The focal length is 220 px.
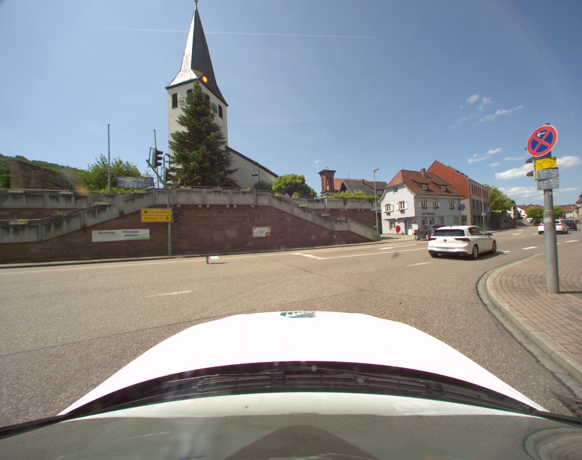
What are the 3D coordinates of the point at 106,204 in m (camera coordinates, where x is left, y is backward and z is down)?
(13.66, -15.77, -1.73)

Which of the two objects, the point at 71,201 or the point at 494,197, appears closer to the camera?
the point at 71,201

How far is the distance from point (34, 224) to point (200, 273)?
15.3 meters

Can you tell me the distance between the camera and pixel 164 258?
637 inches

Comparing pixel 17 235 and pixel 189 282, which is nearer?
pixel 189 282

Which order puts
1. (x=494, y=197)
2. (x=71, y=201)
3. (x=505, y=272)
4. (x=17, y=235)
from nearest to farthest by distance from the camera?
(x=505, y=272), (x=17, y=235), (x=71, y=201), (x=494, y=197)

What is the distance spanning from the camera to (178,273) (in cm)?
818

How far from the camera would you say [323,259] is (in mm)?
10673

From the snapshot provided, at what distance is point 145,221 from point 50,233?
18.5 ft

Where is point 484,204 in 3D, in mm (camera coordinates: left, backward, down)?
(-33275, -38206, -4195)

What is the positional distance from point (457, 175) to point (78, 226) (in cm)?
5329

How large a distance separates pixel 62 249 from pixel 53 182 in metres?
14.1

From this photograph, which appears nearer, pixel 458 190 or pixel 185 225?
pixel 185 225

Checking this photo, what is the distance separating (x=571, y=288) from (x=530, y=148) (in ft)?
9.98

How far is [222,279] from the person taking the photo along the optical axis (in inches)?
266

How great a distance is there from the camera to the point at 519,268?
22.8ft

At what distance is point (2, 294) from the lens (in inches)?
227

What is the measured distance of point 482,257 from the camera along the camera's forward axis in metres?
9.44

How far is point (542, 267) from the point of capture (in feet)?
22.3

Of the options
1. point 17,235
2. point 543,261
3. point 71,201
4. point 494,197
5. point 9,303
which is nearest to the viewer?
point 9,303

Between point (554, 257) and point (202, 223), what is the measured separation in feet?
67.3

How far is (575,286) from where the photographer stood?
470cm

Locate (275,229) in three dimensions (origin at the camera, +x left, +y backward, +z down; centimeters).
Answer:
(189, -2083, 8)
